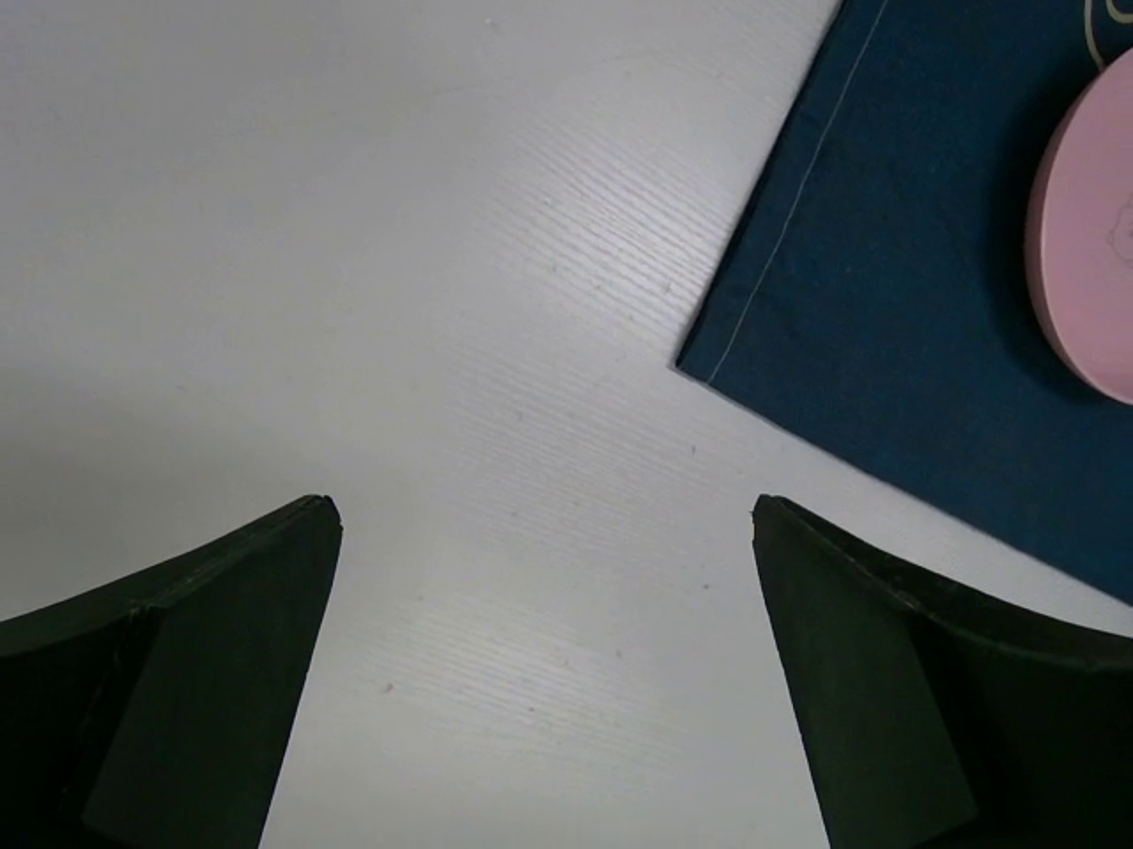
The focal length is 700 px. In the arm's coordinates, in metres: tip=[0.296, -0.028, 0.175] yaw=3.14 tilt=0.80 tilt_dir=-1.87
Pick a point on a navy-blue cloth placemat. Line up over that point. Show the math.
Navy-blue cloth placemat: at (868, 319)
Going straight down, the gripper lands at: (452, 423)
Gap right in the image: about 0.215 m
Gap up in the image: about 0.046 m
Image right, in the arm's axes = (cos(yaw), sin(yaw)) = (cos(3.14), sin(3.14)) = (-1.000, 0.002)
Image up, in the arm's axes = (-sin(yaw), cos(yaw)) = (-0.002, -1.000)
Move = gap right * image right + gap up * image up = 0.215 * (-1.000, 0.002) + 0.046 * (-0.002, -1.000) = (-0.215, -0.046) m
Target = tip + move = (0.296, -0.028) + (-0.215, -0.046) = (0.081, -0.074) m
Distance to move = sqrt((-0.215)^2 + (-0.046)^2) = 0.220 m
Lined up to begin with (within 0.02 m)? 0.220 >= 0.02, so no
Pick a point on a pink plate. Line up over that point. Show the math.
Pink plate: at (1080, 221)
Going straight down, the gripper lands at: (452, 423)
Gap right in the image: about 0.347 m
Gap up in the image: about 0.100 m
Image right, in the arm's axes = (cos(yaw), sin(yaw)) = (cos(3.14), sin(3.14)) = (-1.000, 0.002)
Image up, in the arm's axes = (-sin(yaw), cos(yaw)) = (-0.002, -1.000)
Move = gap right * image right + gap up * image up = 0.347 * (-1.000, 0.002) + 0.100 * (-0.002, -1.000) = (-0.347, -0.099) m
Target = tip + move = (0.296, -0.028) + (-0.347, -0.099) = (-0.051, -0.127) m
Distance to move = sqrt((-0.347)^2 + (-0.099)^2) = 0.361 m
Lined up to begin with (within 0.02 m)? 0.361 >= 0.02, so no
